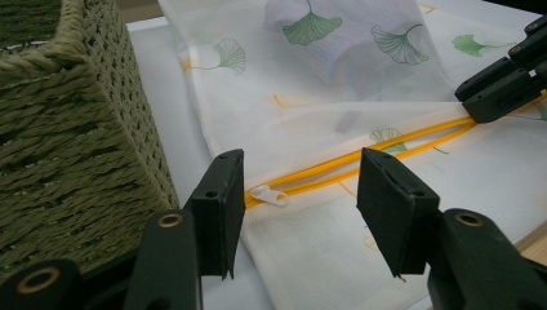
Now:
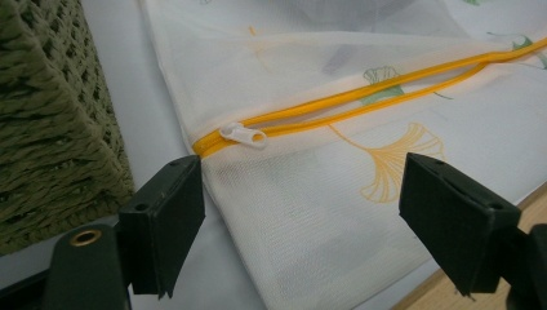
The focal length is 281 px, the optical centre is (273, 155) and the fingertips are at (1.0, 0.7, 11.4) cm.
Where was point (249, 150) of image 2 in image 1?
[274, 207]
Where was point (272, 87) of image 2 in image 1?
[294, 150]
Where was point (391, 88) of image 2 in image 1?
[395, 145]
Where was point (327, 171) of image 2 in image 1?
[337, 222]
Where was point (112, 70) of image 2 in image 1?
[166, 136]
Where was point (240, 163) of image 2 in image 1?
[267, 218]
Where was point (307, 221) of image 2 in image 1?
[320, 265]
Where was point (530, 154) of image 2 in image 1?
[522, 204]
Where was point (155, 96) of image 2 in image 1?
[200, 159]
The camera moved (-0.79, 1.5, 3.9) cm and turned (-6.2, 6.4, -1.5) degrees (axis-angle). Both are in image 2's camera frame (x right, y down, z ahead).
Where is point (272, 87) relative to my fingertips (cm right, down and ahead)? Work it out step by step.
Same point in image 1: (294, 150)
Lens distortion: small
Without the rotation = (294, 150) rotated by (6.2, -6.4, 1.5) degrees = (263, 120)
Shift in y = 120 - 87 = 33 px
Pixels from centre = 120 - 155 = -35 px
Depth = (focal length * move down - pixels from centre * move ahead) / shift = (281 * 1.5 - (-35) * 3.9) / 33 = (421.5 - (-136.5)) / 33 = 558 / 33 = 16.9 cm
Right of the camera = (x - centre x) * depth / focal length = (272 - 273) * 16.9 / 281 = -0.1 cm
Down from the camera = (y - centre y) * depth / focal length = (87 - 155) * 16.9 / 281 = -4.1 cm
Offset = (right, down, depth) - fingertips = (-0.1, -4.1, 16.9) - (1.0, 0.7, 11.4) = (-1.1, -4.8, 5.5) cm
Between the fingers? no
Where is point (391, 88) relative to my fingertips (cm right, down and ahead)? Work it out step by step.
Same point in image 1: (395, 145)
Lens distortion: small
Without the rotation = (395, 145) rotated by (6.2, -6.4, 1.5) degrees = (361, 118)
Shift in x = 361 - 391 = -30 px
Pixels from centre = 361 - 273 = 88 px
Depth = (focal length * move right - pixels from centre * move ahead) / shift = (281 * (-0.79) - 88 * 3.9) / (-30) = (-221.99 - 343.2) / (-30) = -565.19 / (-30) = 18.8 cm
Right of the camera = (x - centre x) * depth / focal length = (391 - 273) * 18.8 / 281 = 7.9 cm
Down from the camera = (y - centre y) * depth / focal length = (88 - 155) * 18.8 / 281 = -4.5 cm
Offset = (right, down, depth) - fingertips = (7.9, -4.5, 18.8) - (1.0, 0.7, 11.4) = (6.9, -5.2, 7.4) cm
Between the fingers? no
